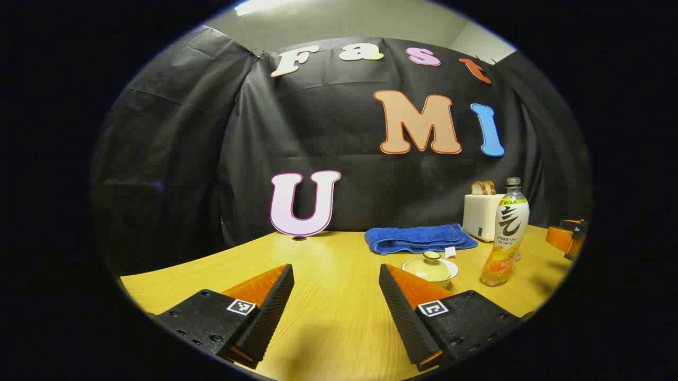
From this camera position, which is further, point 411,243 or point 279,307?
point 411,243

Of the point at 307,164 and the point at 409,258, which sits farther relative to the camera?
the point at 307,164

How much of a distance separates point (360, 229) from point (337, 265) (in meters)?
0.375

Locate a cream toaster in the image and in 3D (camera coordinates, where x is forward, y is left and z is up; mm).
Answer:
[481,216], at (437, -505, -91)

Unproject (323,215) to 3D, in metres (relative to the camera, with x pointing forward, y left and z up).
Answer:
(0.691, 0.060, -0.102)

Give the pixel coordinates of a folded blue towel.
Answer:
[418,238]

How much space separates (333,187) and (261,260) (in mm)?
465

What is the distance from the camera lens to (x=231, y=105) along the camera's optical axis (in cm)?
65.8

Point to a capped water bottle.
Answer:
[505, 235]

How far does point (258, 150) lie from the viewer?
73.9cm

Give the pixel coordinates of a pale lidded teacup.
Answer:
(431, 267)

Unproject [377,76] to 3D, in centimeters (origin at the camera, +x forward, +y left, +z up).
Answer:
(61.6, -19.0, 64.0)

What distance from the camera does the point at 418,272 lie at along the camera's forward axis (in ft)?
0.680

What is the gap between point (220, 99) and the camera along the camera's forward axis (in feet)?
1.892

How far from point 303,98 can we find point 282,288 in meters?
0.873

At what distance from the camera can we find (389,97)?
59.4 centimetres

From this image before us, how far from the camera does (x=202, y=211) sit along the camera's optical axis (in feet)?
1.900

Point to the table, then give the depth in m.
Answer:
(328, 317), 0.176 m

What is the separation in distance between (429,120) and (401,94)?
182mm

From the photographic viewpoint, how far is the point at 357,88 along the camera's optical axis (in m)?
0.639

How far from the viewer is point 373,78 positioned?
0.621m
